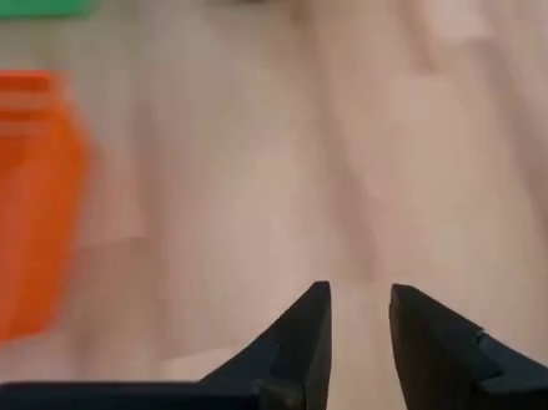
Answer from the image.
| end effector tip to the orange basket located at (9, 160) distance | 27.7 cm |
